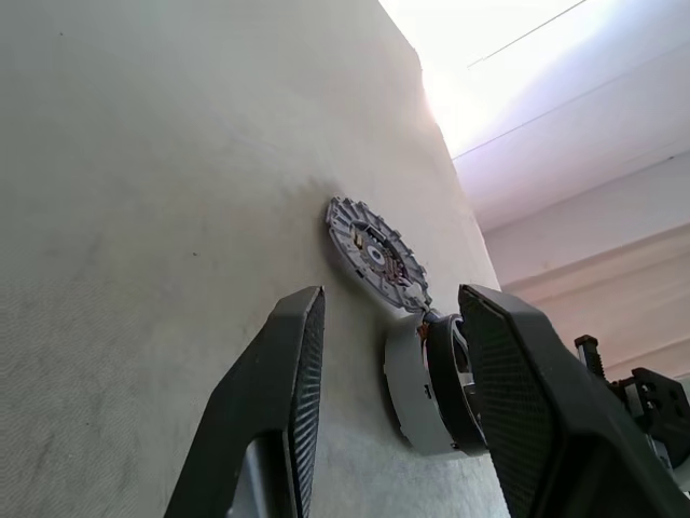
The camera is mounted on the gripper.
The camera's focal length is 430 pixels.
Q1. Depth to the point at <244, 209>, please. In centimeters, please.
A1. 20.7

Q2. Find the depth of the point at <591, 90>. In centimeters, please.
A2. 104.2

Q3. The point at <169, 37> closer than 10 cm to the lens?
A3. no

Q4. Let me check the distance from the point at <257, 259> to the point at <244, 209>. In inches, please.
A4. 1.0

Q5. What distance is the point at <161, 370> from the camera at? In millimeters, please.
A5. 139

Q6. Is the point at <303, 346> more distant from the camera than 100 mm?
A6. no

